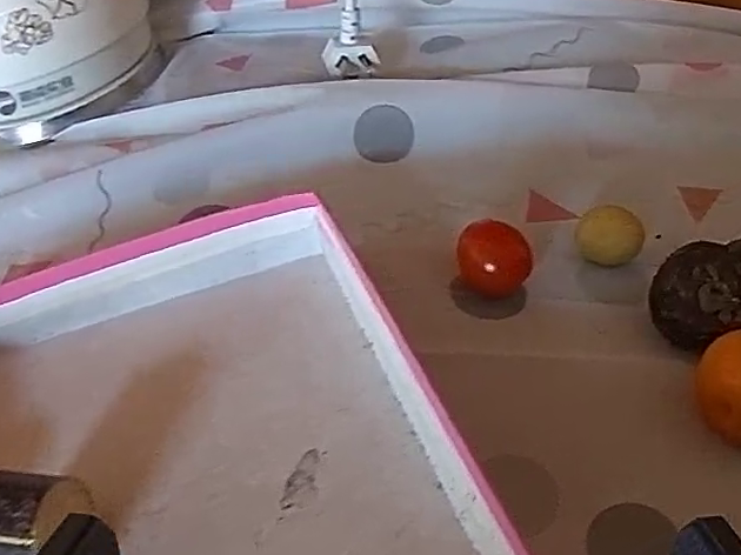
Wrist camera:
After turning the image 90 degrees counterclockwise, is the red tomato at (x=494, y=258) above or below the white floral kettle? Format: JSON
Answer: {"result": "above"}
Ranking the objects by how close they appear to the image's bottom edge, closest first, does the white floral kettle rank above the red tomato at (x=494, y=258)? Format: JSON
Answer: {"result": "no"}
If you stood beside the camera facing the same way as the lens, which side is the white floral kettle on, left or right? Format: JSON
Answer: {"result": "left"}
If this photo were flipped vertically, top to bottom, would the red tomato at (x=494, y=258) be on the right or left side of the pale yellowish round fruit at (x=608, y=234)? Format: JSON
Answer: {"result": "left"}
